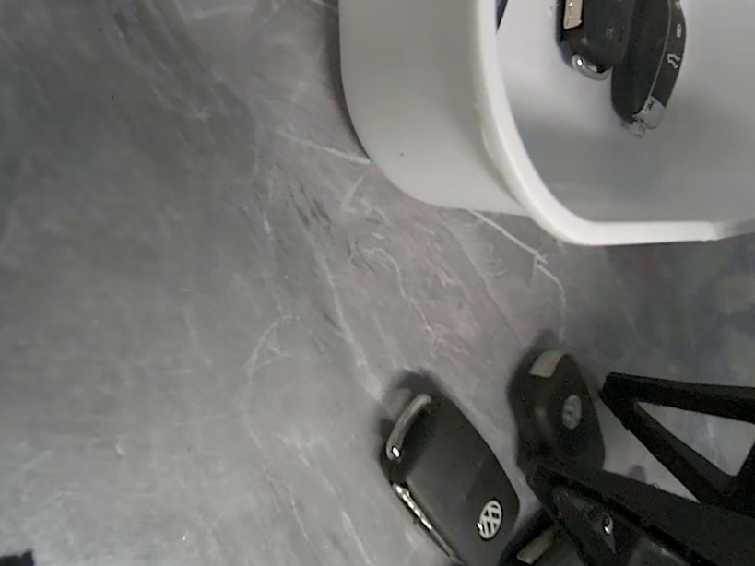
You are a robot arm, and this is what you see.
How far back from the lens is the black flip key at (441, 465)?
197 millimetres.
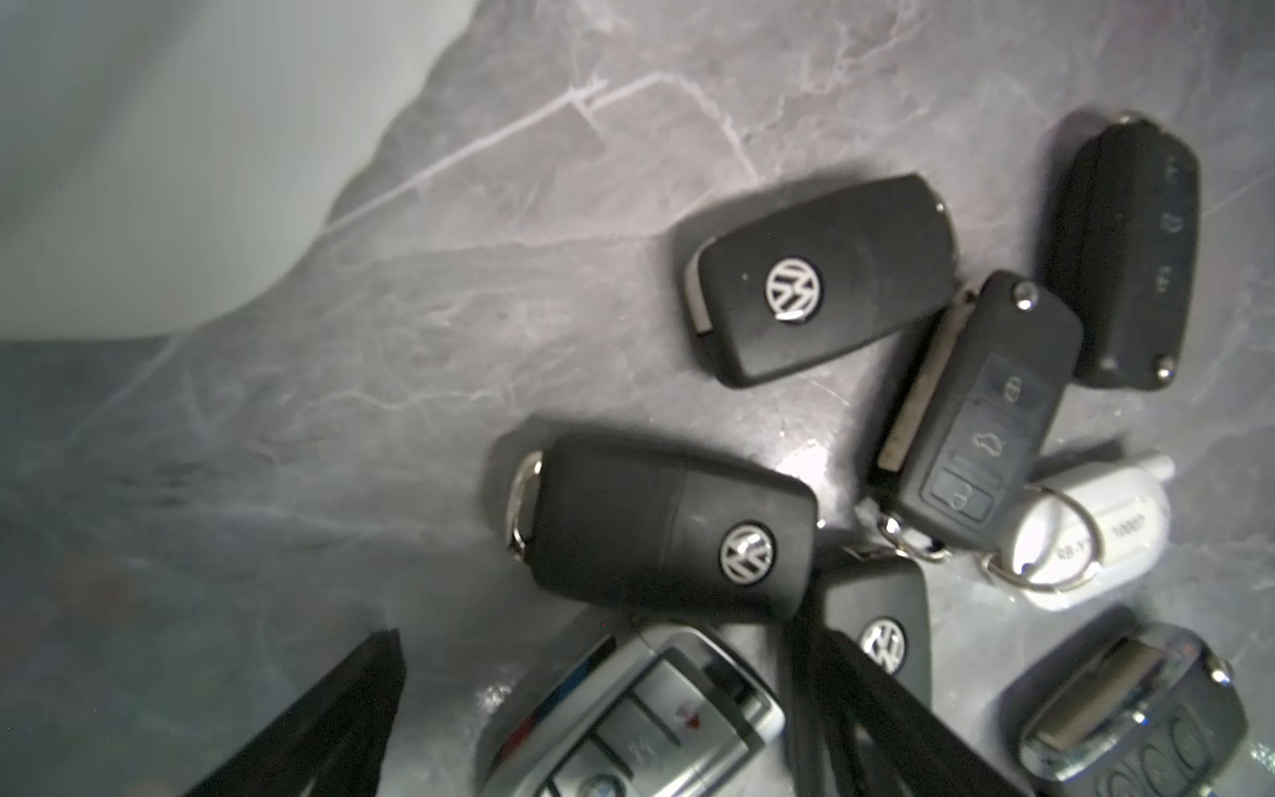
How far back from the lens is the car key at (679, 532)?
94 millimetres.
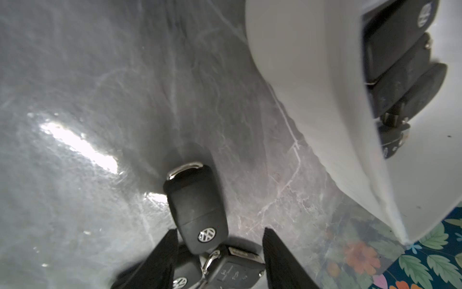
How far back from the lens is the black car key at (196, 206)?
98 millimetres.
